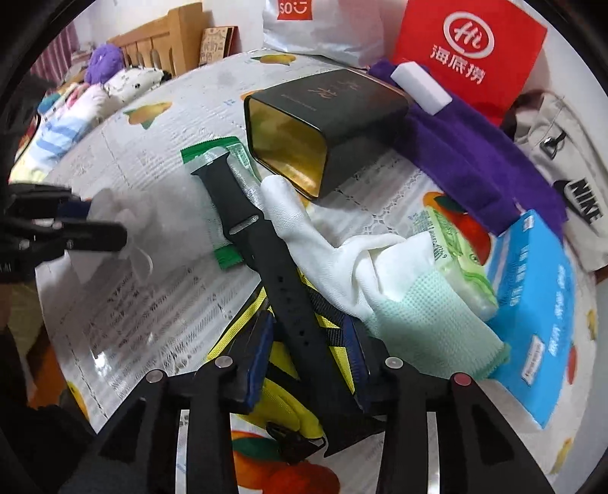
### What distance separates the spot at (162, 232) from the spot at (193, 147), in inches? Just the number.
3.8

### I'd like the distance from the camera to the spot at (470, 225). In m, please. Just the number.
0.179

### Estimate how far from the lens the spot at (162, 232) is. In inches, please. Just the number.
5.0

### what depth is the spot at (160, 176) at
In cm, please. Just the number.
16.6

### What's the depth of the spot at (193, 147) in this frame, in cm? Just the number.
17.6

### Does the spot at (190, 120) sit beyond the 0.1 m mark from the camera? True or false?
True

